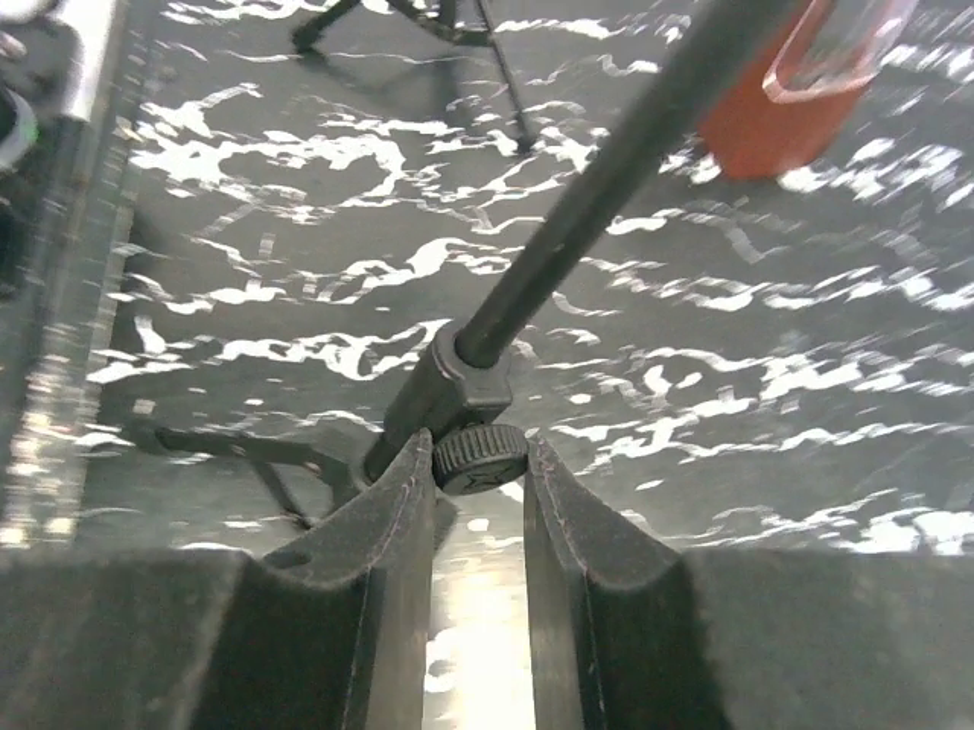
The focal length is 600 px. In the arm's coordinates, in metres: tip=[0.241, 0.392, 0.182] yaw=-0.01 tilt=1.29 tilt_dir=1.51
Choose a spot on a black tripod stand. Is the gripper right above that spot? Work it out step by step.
Black tripod stand: at (481, 34)
Where the gripper would land: (481, 450)
Gap right in the image: about 0.017 m
Gap up in the image: about 0.321 m
Image right, in the arm's axes = (cos(yaw), sin(yaw)) = (cos(-0.01), sin(-0.01)) = (1.000, -0.010)
Image up, in the arm's axes = (-sin(yaw), cos(yaw)) = (0.010, 1.000)
Move = gap right * image right + gap up * image up = 0.017 * (1.000, -0.010) + 0.321 * (0.010, 1.000) = (0.020, 0.321) m
New position = tip + move = (0.241, 0.392) + (0.020, 0.321) = (0.261, 0.713) m
Distance to move = sqrt(0.020^2 + 0.321^2) = 0.322 m
Lined up (within 0.02 m)? 0.322 >= 0.02, so no
